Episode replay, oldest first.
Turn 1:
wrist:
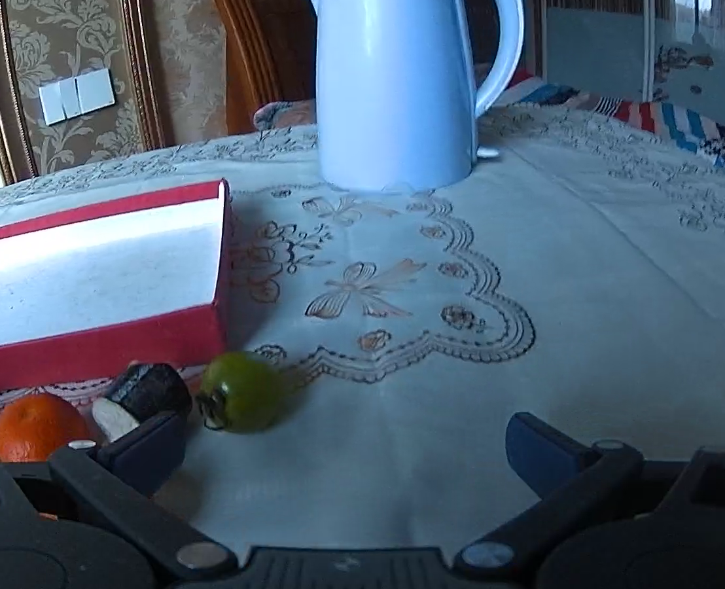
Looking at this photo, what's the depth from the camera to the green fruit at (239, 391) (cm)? approximately 17.7 centimetres
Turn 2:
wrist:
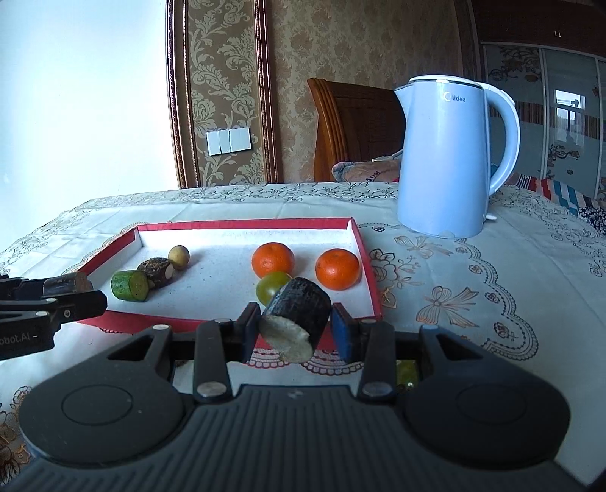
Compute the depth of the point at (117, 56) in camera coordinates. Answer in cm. approximately 69.3 centimetres
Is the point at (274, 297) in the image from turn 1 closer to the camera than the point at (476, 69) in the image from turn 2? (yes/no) yes
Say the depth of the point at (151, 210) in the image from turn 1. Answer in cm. approximately 36.1 centimetres
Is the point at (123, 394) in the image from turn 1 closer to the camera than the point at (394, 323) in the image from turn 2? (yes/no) yes
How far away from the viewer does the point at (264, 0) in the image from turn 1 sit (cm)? approximately 115.1 centimetres
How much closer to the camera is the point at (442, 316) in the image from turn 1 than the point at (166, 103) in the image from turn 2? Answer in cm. 58.3 centimetres
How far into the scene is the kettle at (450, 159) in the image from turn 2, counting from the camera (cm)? approximately 33.3 centimetres
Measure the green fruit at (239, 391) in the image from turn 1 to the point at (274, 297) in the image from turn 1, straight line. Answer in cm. approximately 10.9 centimetres
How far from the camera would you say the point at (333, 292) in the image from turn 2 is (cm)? approximately 26.4 centimetres
